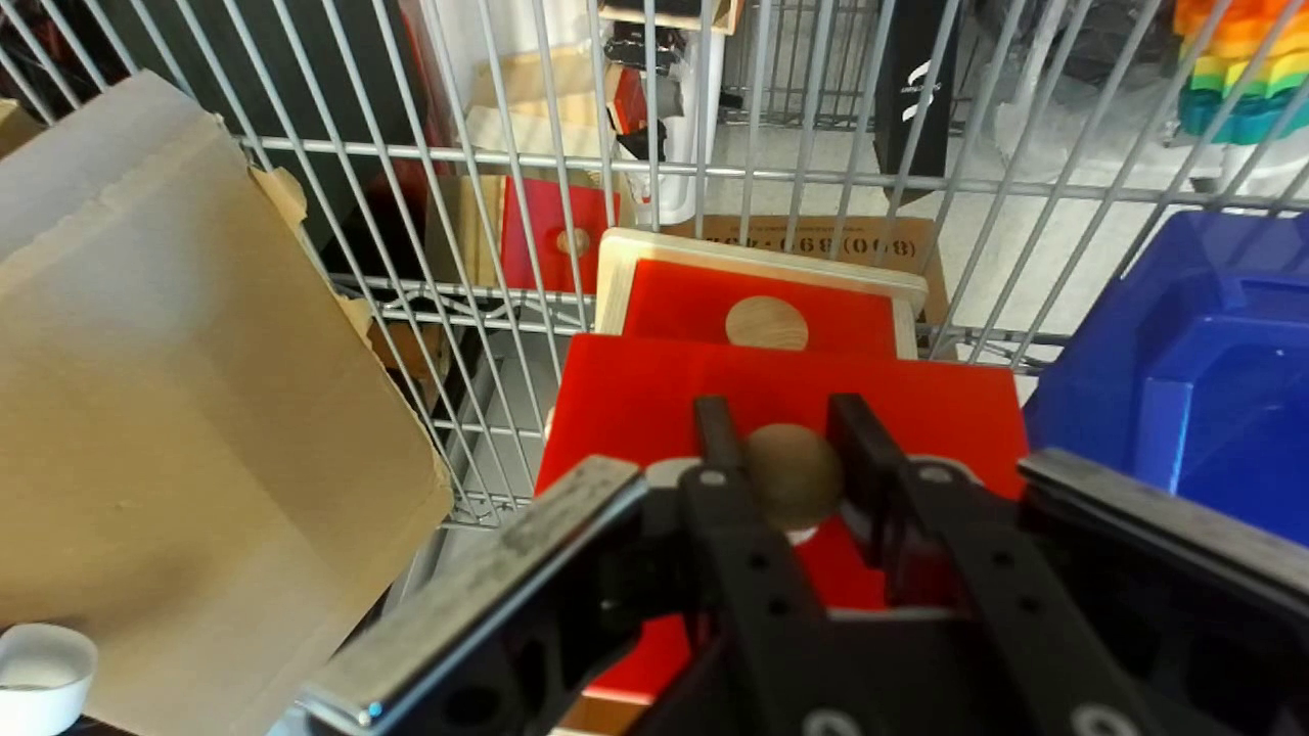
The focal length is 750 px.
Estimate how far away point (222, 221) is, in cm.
33.9
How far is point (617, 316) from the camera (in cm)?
33.1
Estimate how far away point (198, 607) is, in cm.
39.7
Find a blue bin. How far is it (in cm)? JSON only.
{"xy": [1170, 397], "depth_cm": 25.0}
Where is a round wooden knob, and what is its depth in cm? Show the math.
Location: (765, 323)
Endpoints: (726, 318), (806, 326)
Apparent size = sqrt((806 - 726)^2 + (326 - 318)^2) = 80 px
Actual size: about 3.3 cm
Distance = focal length * actual size / apparent size = 750 * 3.3 / 80 = 30.9 cm
